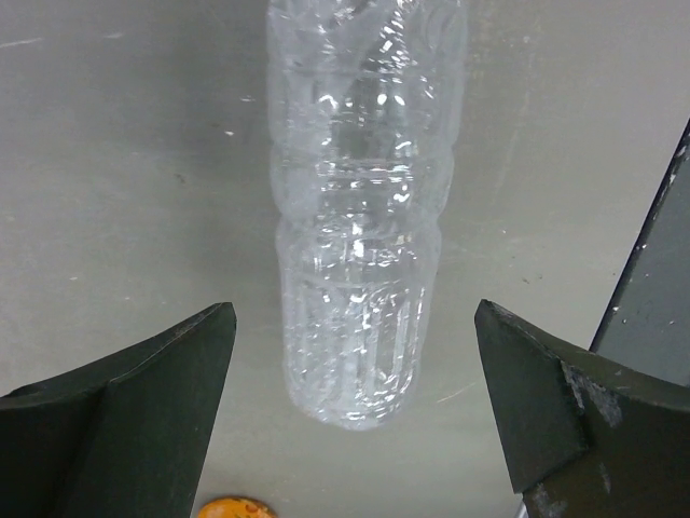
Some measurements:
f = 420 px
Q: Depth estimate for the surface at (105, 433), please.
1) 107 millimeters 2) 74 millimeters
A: 2
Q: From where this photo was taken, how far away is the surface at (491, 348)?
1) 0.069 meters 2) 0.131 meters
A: 2
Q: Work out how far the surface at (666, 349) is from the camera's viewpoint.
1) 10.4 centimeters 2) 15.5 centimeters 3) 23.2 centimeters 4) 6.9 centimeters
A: 3
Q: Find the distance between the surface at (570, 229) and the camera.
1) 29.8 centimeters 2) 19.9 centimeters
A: 2
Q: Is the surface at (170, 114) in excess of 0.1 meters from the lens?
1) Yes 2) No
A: 1
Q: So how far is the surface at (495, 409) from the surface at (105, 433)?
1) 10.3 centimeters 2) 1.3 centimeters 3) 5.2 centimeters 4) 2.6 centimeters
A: 1
